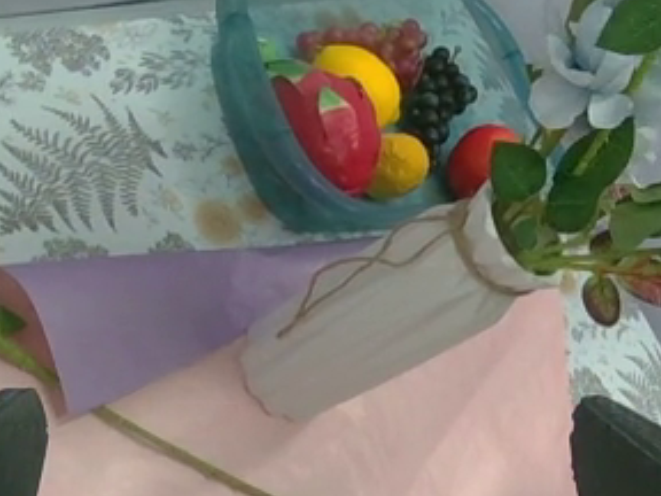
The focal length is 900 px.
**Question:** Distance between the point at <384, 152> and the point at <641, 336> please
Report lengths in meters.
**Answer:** 0.420

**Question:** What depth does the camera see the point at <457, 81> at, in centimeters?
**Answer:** 91.2

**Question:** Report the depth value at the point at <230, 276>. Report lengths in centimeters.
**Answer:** 67.1

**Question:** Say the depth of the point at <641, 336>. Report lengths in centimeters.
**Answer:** 100.8

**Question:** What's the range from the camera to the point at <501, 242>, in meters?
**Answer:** 0.490

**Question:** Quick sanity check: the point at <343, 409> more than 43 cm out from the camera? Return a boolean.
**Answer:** true

